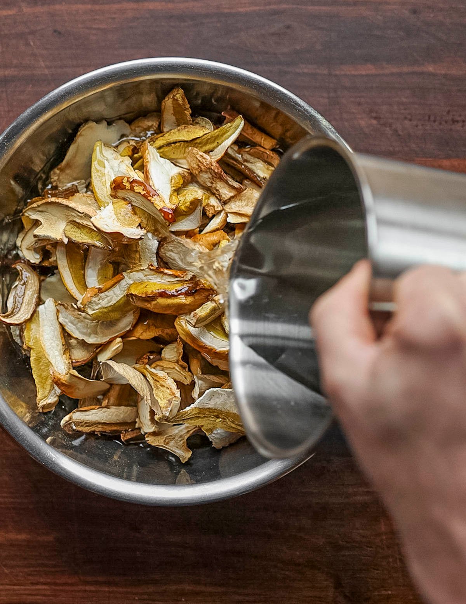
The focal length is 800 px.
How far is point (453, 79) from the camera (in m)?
0.390
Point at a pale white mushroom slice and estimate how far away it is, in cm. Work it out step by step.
Location: (63, 356)
Edges: (39, 307), (84, 397)
Size in pixels = sqrt((84 - 39)^2 + (397 - 307)^2) = 101 px
Physical size: about 4.5 cm
Depth = focal length * physical size / size in pixels = 800 * 4.5 / 101 = 35.6 cm
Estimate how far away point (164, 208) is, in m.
0.342
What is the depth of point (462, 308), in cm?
22.6
